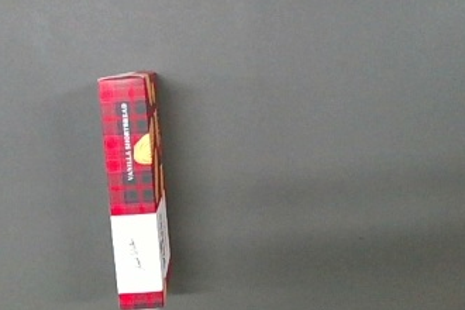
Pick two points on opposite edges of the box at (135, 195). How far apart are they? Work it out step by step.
Actual size ≈ 22.0 cm
Edges: (126, 74), (145, 307)
Size in pixels = √((145 - 126)² + (307 - 74)²) = 234 px
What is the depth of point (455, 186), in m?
0.555
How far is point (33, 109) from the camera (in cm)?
54.8
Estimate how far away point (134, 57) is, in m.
0.536
